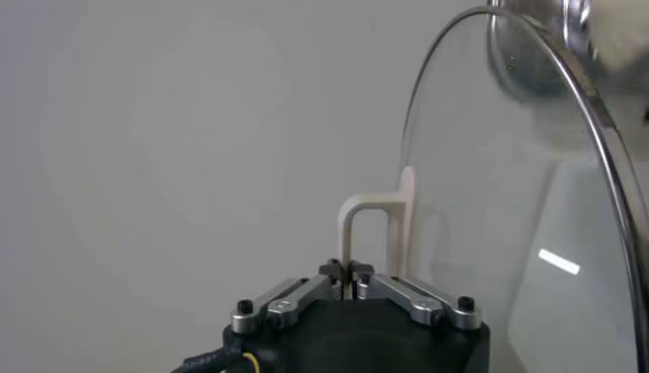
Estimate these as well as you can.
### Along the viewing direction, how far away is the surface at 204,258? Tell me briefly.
About 0.617 m.

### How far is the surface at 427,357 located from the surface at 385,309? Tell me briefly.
Roughly 0.039 m in a straight line.

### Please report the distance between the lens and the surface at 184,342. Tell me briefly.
0.675 m from the camera.

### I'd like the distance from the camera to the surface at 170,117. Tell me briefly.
That's 0.541 m.

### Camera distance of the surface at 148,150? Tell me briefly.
0.558 m from the camera.

